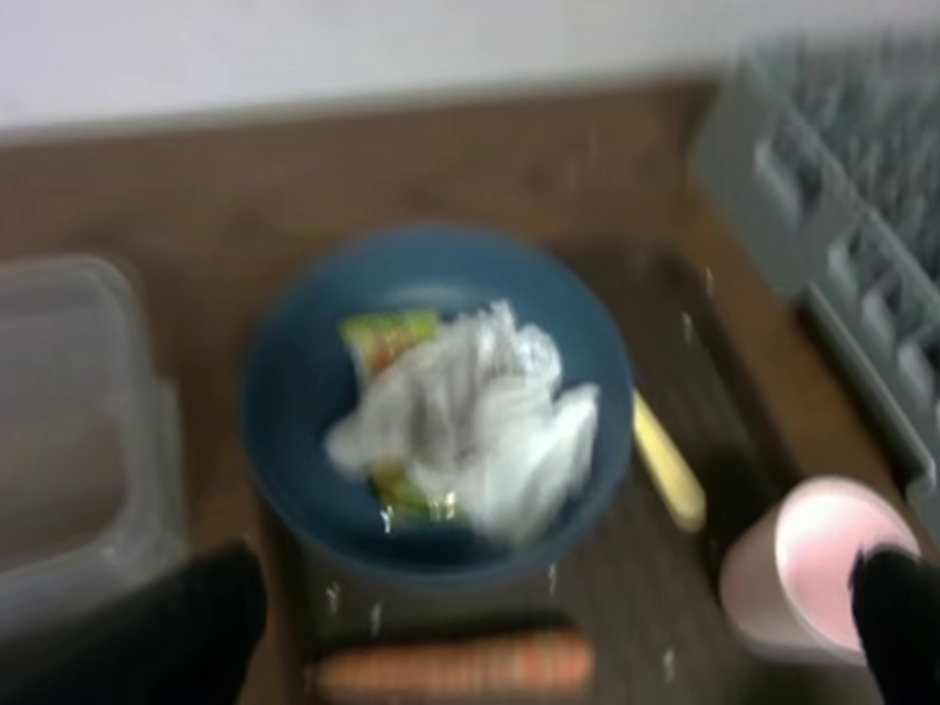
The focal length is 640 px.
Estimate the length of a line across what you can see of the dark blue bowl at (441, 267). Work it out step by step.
True size: about 19.6 cm
Edges: (243, 406), (631, 406)
Size in pixels = 631 - 243 = 388 px
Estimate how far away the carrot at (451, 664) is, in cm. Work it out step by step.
True size: about 12.7 cm
Edges: (316, 667), (592, 662)
Size in pixels = sqrt((592 - 316)^2 + (667 - 662)^2) = 276 px
Distance from the camera = focal length * true size / size in pixels = 640 * 12.7 / 276 = 29.4 cm
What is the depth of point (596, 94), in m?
0.551
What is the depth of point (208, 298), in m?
0.379
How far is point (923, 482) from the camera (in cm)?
40.0
